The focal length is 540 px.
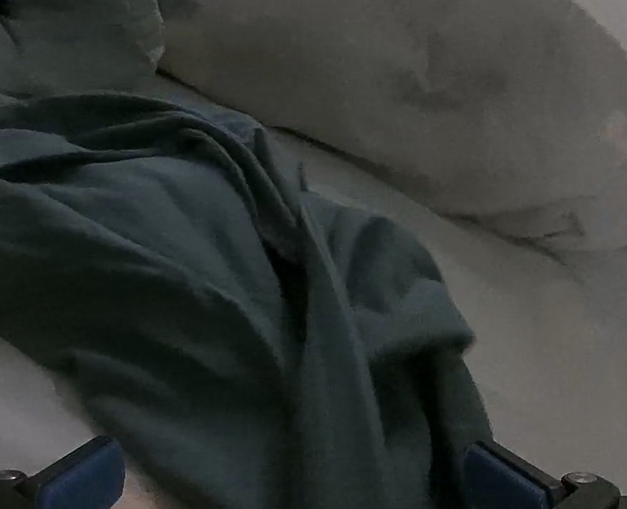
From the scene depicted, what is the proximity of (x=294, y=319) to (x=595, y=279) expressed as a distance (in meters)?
0.59

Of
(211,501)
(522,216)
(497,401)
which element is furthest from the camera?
(522,216)

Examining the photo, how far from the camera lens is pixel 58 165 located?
229 millimetres

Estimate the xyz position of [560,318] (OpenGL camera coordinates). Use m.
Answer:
(0.257, -0.060, -0.515)

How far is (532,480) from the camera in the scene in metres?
0.10

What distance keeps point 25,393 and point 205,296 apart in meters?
0.08

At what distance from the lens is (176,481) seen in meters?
0.17

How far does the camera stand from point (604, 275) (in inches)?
25.83

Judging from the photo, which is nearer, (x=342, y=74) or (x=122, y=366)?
(x=122, y=366)

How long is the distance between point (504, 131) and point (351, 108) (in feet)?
0.59

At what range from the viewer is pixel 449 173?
0.52m

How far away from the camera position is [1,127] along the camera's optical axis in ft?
0.82

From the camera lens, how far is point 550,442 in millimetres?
327

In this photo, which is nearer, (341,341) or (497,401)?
(341,341)

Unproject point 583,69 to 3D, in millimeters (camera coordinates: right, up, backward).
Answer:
(329, 236, -575)

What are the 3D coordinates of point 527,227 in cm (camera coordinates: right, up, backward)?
(24.9, 3.7, -59.5)

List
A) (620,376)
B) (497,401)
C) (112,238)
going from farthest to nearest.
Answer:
(620,376) > (497,401) > (112,238)

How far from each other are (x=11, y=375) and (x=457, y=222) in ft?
1.52

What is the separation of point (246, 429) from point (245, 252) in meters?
0.07

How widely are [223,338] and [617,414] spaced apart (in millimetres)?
401

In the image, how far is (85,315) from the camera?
0.19 metres

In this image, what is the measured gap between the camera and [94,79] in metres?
0.35

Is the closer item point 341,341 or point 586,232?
point 341,341
